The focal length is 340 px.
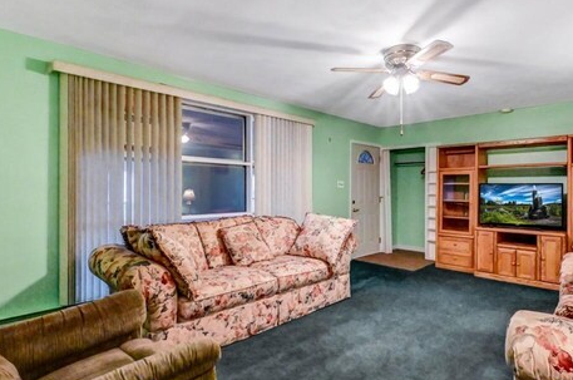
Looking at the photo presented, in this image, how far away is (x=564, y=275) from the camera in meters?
2.27

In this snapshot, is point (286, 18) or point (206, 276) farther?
point (206, 276)

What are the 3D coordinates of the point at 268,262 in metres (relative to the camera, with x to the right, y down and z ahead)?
(-0.16, 0.74, 3.49)

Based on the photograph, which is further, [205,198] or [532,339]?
[205,198]

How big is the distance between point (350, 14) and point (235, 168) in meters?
2.54

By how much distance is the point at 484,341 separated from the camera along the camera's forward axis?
2665mm

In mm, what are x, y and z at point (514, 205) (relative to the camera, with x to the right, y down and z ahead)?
(3172, 207, 4408)

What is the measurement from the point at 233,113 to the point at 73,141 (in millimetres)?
1767

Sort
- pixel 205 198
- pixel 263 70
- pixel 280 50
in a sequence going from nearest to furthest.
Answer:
pixel 280 50, pixel 263 70, pixel 205 198

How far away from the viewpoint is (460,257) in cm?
490

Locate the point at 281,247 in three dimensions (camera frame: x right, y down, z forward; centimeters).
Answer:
(-4, 65, 386)

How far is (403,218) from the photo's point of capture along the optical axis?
21.2ft

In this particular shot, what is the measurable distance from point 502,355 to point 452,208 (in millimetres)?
3223

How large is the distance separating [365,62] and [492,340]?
8.68 ft

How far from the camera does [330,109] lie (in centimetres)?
495

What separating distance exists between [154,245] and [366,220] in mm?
4185

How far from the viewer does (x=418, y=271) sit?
16.0 feet

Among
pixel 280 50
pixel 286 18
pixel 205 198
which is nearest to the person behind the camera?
pixel 286 18

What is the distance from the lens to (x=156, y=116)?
3.46 metres

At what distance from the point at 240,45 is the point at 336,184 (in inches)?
122

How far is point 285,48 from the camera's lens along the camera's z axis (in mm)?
2829

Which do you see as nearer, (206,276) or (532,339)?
(532,339)

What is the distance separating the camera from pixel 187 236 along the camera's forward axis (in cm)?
324
